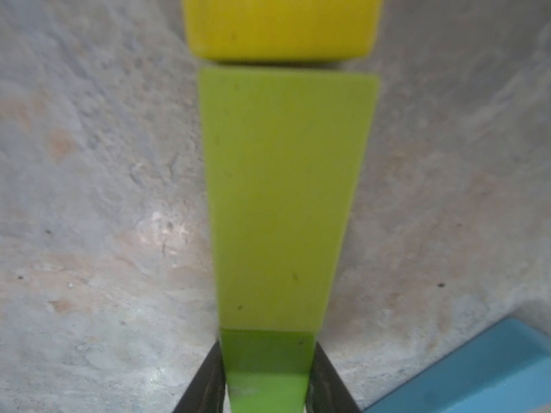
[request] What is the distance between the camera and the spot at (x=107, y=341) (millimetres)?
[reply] 91 mm
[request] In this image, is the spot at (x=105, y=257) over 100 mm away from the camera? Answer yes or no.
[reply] no
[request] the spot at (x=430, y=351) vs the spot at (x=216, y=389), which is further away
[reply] the spot at (x=430, y=351)
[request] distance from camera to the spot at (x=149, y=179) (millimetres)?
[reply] 61 mm
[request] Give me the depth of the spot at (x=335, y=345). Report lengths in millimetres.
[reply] 94 mm
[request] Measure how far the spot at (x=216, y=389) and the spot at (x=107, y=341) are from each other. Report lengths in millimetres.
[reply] 57 mm
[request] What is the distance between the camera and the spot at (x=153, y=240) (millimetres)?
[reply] 70 mm
